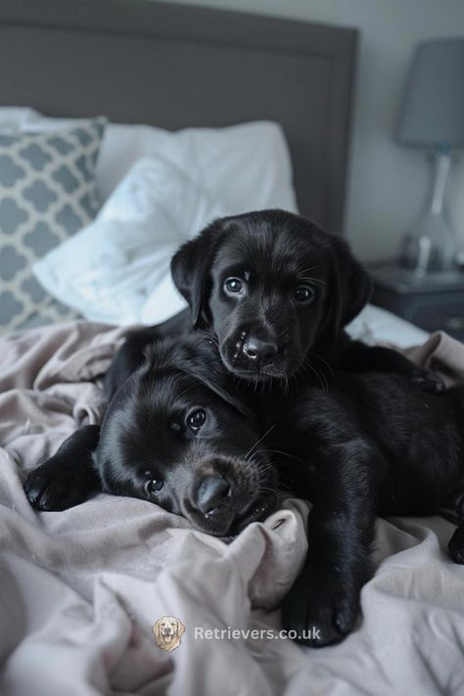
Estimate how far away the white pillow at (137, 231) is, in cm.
76.7
